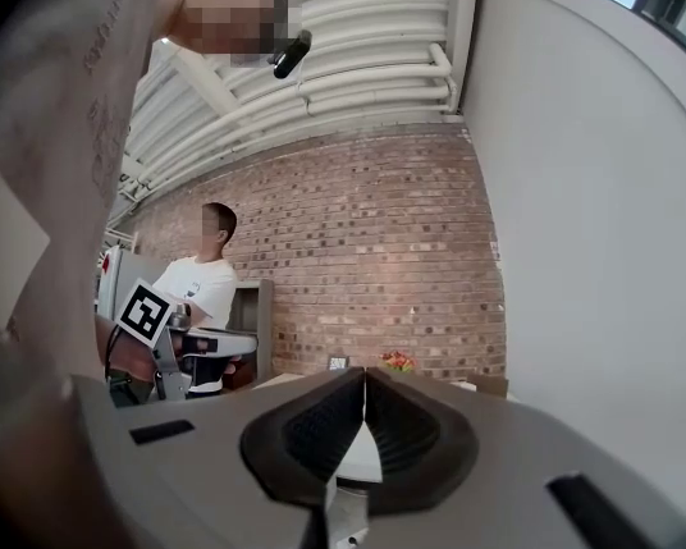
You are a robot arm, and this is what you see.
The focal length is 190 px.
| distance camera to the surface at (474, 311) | 90.2 cm |
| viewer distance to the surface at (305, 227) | 130.0 cm |
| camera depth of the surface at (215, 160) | 169.4 cm |
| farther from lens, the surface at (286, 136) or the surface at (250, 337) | the surface at (286, 136) |
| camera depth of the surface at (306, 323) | 116.9 cm |
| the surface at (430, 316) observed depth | 96.9 cm |
